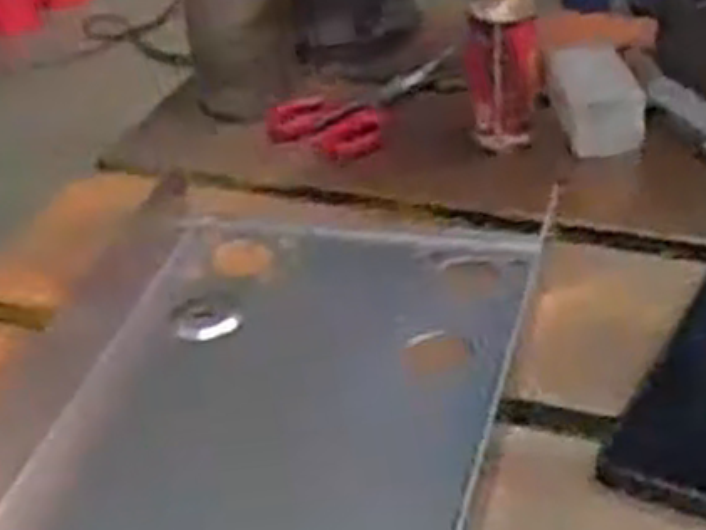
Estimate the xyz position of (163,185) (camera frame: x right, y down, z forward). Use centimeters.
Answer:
(-10.6, -4.4, 72.8)

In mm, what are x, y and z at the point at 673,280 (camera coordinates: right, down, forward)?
(161, 8, 647)

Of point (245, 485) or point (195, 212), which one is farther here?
point (195, 212)

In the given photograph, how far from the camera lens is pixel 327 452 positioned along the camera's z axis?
684 mm

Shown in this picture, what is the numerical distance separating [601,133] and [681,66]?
0.314ft

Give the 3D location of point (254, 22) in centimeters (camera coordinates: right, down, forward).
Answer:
(-6.5, -16.0, 85.6)

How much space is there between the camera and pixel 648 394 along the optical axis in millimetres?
571

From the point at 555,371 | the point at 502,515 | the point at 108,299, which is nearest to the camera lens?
the point at 502,515

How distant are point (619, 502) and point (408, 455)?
20.0cm

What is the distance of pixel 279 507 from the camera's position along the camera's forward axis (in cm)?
66.1

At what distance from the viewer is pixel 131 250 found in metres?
0.685

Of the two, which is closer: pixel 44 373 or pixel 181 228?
pixel 44 373

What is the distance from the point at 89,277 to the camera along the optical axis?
2.187ft

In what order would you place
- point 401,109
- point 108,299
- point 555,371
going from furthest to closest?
point 401,109 > point 108,299 > point 555,371

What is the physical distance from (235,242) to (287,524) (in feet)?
0.497

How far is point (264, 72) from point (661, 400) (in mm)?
411

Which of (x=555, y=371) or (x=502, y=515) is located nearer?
(x=502, y=515)

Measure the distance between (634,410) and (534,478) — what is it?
5.8 centimetres

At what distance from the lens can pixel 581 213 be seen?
2.411 ft

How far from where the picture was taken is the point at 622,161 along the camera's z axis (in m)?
0.756

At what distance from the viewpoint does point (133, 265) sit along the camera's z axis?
0.683 metres

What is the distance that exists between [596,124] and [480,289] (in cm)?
16.7

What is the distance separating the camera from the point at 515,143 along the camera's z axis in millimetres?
779
